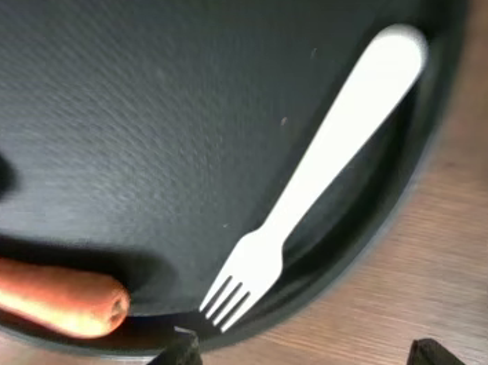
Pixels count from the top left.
The gripper lines up with the shallow black tray at [115, 79] by moving to the left.
Vertical direction in the photo, the carrot at [72, 300] to the shallow black tray at [115, 79]: up.
With respect to the carrot at [72, 300], the fingertips show up on the right side of the frame.
